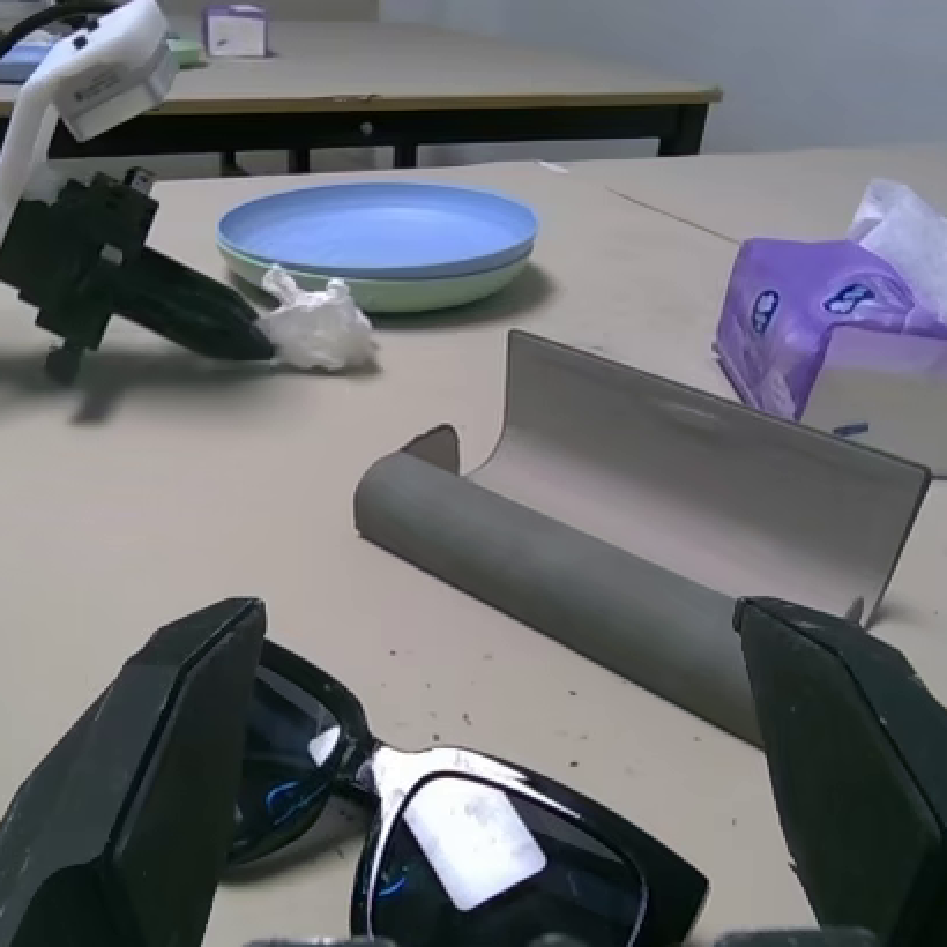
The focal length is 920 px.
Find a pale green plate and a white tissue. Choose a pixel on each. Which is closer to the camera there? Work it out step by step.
Pale green plate: pixel (430, 294), depth ≈ 48.0 cm
White tissue: pixel (938, 255), depth ≈ 35.2 cm
Depths: 35.2 < 48.0
Answer: white tissue
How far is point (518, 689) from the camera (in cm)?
25.1
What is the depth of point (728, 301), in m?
0.444
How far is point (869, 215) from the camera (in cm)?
41.1
